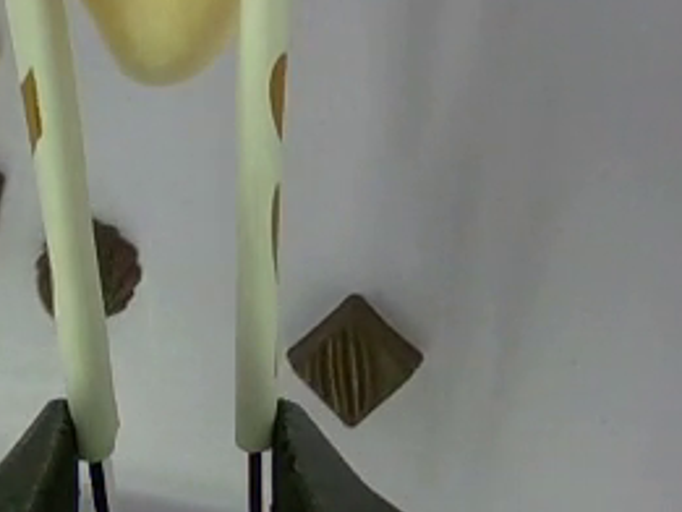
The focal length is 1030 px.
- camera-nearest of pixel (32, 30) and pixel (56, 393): Pixel (32, 30)
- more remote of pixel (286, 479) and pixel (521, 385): Pixel (521, 385)
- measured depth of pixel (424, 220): 27.9cm
